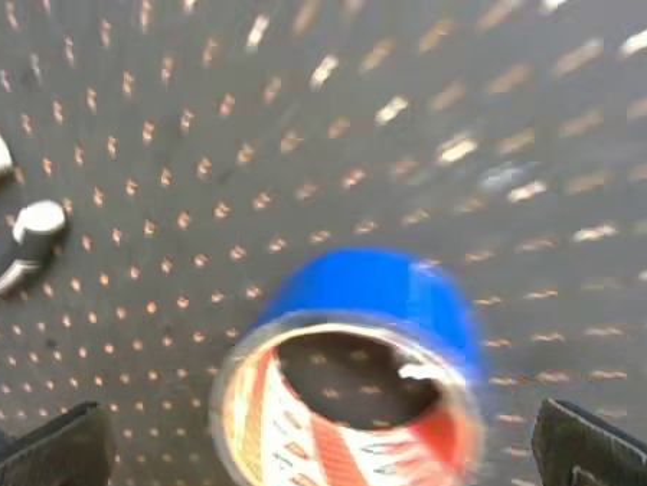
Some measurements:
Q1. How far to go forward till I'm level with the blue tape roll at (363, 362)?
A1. 8.1cm forward.

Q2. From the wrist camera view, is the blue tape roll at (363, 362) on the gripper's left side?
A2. nope

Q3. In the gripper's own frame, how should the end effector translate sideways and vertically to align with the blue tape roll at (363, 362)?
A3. 1.5cm right and 5.6cm down.

